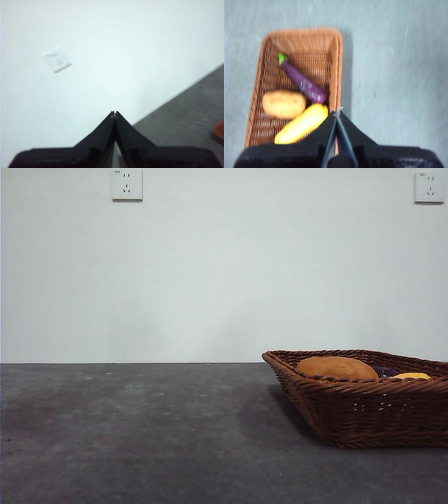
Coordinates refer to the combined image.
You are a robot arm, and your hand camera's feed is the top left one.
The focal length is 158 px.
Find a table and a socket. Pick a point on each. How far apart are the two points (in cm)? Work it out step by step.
Table: pixel (189, 119), depth: about 75.4 cm
Socket: pixel (57, 60), depth: about 73.4 cm
Difference in the image plane: about 67.4 cm
Depth difference = 75.4 - 73.4 = 2.0 cm
Total distance = sqrt(difference in the image plane^2 + depth difference^2) = sqrt(67.4^2 + 2.0^2) = 67.4 cm
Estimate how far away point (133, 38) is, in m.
0.826
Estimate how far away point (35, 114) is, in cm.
75.4
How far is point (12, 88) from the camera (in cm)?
70.1
